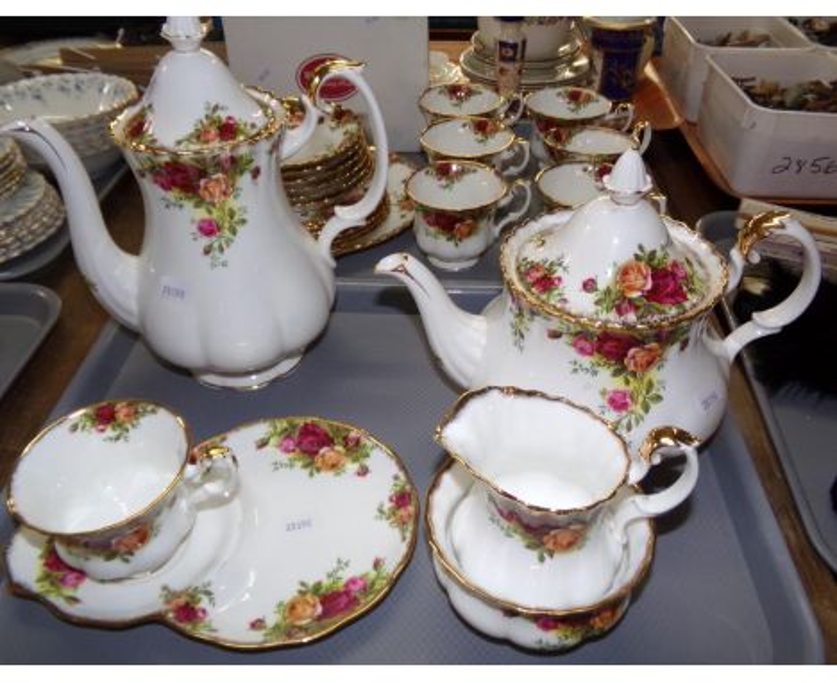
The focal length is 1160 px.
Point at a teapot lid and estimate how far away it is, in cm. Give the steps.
Pixel: (612, 260)
Edges: (501, 256), (719, 267)
Span in pixels = sqrt((719 - 501)^2 + (267 - 256)^2) = 218 px
Physical span: about 11.9 cm
Distance = focal length * physical span / span in pixels = 1160 * 11.9 / 218 = 63.3 cm
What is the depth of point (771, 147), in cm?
94.8
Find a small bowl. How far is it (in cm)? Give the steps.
Pixel: (517, 614)
Edges: (428, 540), (621, 617)
Span in pixels = sqrt((621 - 428)^2 + (617 - 540)^2) = 208 px
Physical span: about 10.7 cm
Distance = focal length * physical span / span in pixels = 1160 * 10.7 / 208 = 59.7 cm
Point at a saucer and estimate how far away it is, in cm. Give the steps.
Pixel: (260, 546)
Edges: (13, 589), (414, 496)
Span in pixels = sqrt((414 - 13)^2 + (589 - 496)^2) = 412 px
Physical span: about 23.5 cm
Distance = focal length * physical span / span in pixels = 1160 * 23.5 / 412 = 66.2 cm
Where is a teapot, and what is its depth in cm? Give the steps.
Pixel: (608, 308)
Edges: (422, 319), (812, 297)
Span in pixels = sqrt((812 - 422)^2 + (319 - 297)^2) = 391 px
Physical span: about 21.6 cm
Distance = focal length * physical span / span in pixels = 1160 * 21.6 / 391 = 64.1 cm
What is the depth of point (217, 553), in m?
0.66
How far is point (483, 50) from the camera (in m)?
1.18
